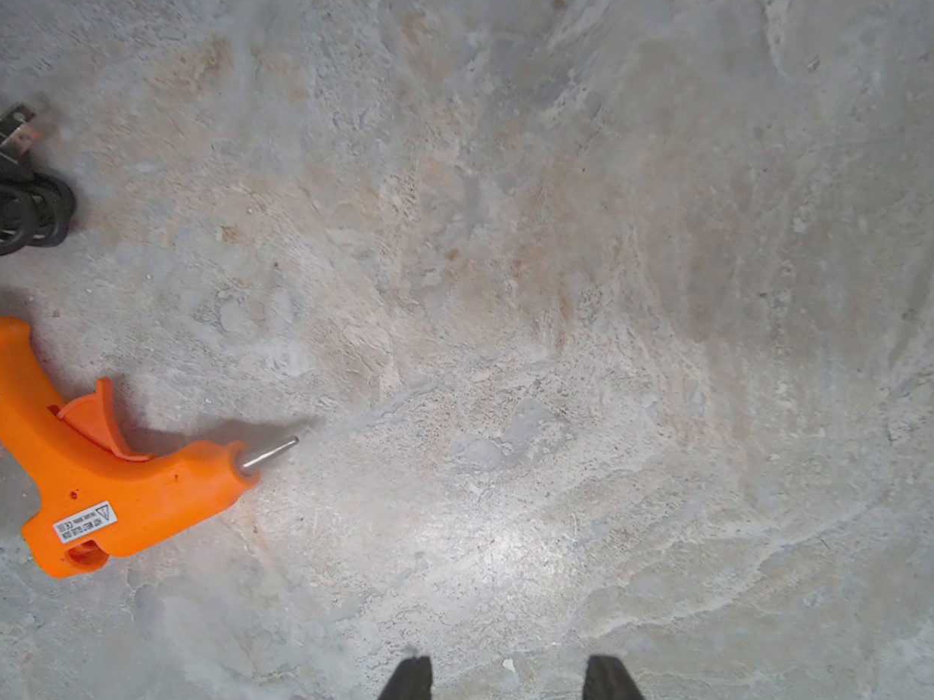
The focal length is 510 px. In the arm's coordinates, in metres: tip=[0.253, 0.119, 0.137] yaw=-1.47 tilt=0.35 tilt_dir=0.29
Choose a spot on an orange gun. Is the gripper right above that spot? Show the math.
Orange gun: pixel (118, 499)
Spot straight below the gripper: (532, 475)
Error right in the picture ≈ -0.172 m
Error up in the picture ≈ -0.007 m
Picture right, in the arm's axes = (cos(yaw), sin(yaw)) = (cos(-1.47), sin(-1.47)) = (0.101, -0.995)
Picture up, in the arm's axes = (-sin(yaw), cos(yaw)) = (0.995, 0.101)
Move = error right · picture right + error up · picture up = -0.172 · (0.101, -0.995) + (-0.007) · (0.995, 0.101) = (-0.024, 0.170) m
New position = tip + move = (0.253, 0.119) + (-0.024, 0.170) = (0.229, 0.289) m
Length of the move = √((-0.024)² + 0.170²) = 0.172 m
Lined up (within 0.02 m)? 0.172 ≥ 0.02, so no
